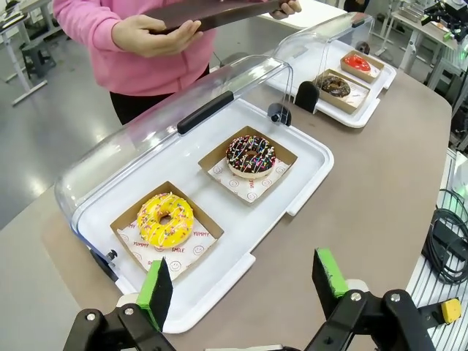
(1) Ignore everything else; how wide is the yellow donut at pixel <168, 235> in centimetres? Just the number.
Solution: 9
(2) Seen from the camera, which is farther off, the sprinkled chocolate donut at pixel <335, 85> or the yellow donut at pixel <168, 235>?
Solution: sprinkled chocolate donut
